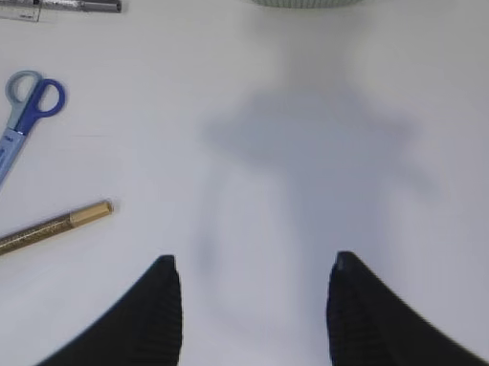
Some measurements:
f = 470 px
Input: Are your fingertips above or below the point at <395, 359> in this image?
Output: Above.
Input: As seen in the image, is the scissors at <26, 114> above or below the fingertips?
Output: Above.
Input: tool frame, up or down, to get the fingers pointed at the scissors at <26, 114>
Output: Down.
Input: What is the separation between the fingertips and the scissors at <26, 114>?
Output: Approximately 368 mm.
